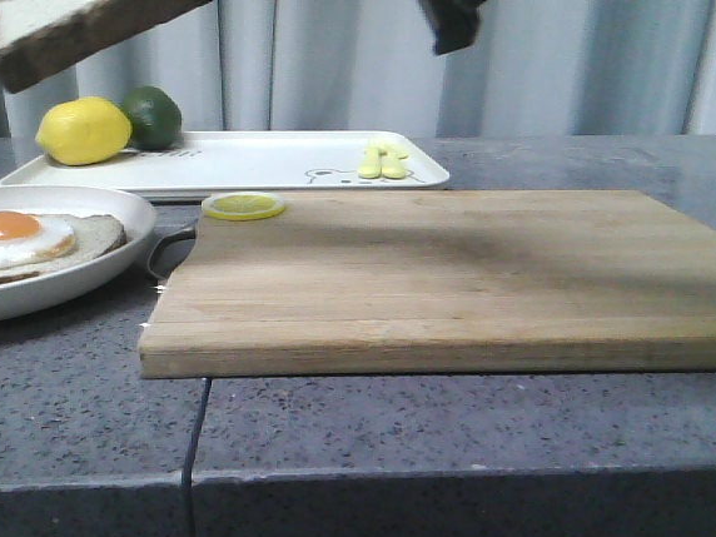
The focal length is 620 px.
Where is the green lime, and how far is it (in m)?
(155, 115), 0.650 m
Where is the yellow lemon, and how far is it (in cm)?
(81, 132), 58.6 cm
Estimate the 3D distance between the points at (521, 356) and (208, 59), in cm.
62.7
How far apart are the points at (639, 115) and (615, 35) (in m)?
0.12
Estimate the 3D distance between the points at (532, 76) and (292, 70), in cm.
32.1
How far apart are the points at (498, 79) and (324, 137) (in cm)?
28.6
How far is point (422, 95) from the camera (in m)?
0.80
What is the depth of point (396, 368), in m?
0.26
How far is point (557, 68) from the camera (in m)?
0.79
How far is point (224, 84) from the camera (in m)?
0.78
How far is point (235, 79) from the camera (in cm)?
76.8
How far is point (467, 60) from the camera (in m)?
0.81
